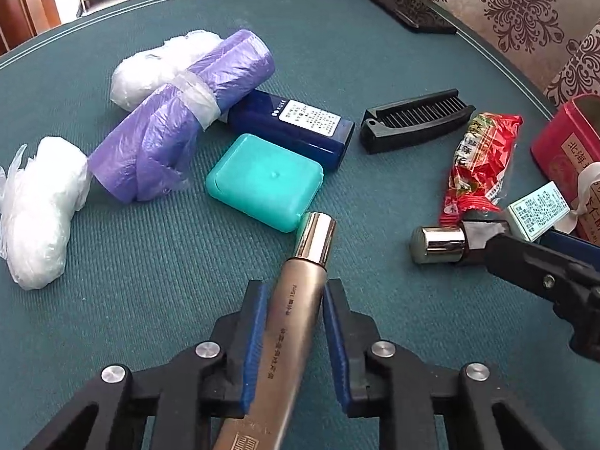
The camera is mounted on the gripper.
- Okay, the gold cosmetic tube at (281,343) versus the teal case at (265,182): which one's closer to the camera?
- the gold cosmetic tube
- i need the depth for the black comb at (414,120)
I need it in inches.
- about 7.3 in
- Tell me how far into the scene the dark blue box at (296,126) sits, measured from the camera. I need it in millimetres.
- about 160 mm
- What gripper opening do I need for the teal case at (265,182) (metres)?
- about 0.049 m
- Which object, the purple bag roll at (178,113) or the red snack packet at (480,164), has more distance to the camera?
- the red snack packet
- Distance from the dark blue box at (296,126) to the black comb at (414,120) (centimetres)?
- about 8.1 cm
